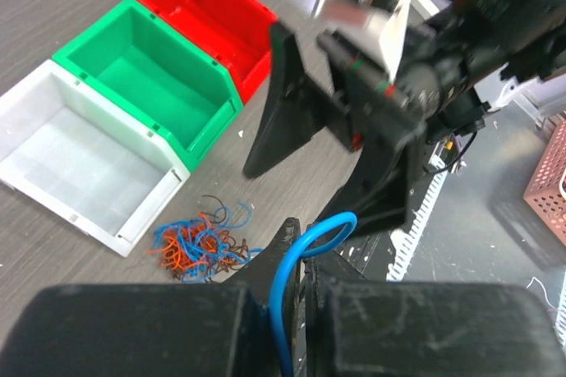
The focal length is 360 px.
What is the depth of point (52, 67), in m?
0.359
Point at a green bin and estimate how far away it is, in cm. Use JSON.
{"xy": [130, 57], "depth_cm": 47.1}
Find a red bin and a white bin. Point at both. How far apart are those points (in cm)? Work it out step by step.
Red bin: pixel (212, 11), depth ≈ 52.5 cm
White bin: pixel (52, 139), depth ≈ 41.0 cm
Offset across the image ≈ 25.6 cm
Depth offset = 52.5 − 41.0 = 11.5 cm
Distance = √(offset across the image² + depth offset²) = √(25.6² + 11.5²) = 28.1 cm
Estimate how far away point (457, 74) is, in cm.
22.1
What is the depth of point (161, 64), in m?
0.480
